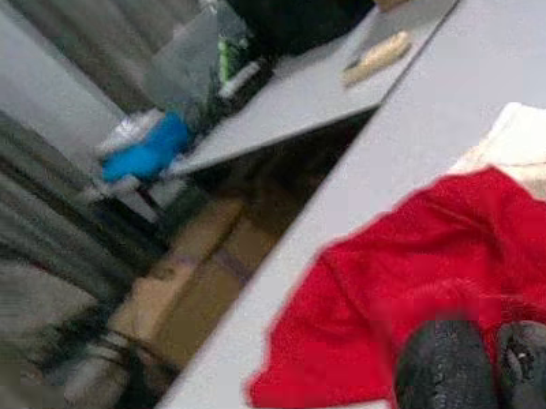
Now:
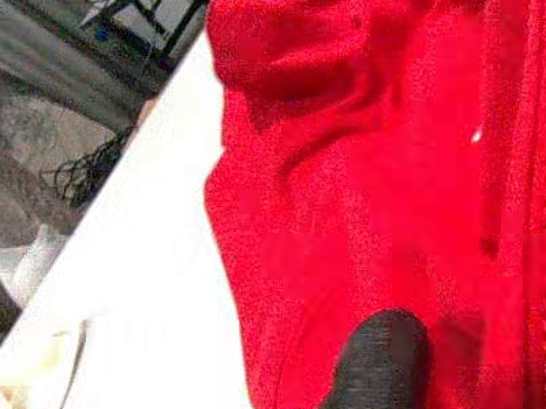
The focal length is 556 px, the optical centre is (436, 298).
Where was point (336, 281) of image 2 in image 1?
out of view
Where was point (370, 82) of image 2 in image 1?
out of view
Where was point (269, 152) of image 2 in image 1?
out of view
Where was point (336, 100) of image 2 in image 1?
out of view
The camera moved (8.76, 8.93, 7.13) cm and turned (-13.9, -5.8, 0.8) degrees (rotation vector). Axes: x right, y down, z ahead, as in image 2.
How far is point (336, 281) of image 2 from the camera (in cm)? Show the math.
Match in image 1: out of view, so can't triangulate
Depth by eye ≈ 16.3 cm
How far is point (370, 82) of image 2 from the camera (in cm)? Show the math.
Match in image 1: out of view, so can't triangulate
Depth by eye ≈ 23.4 cm
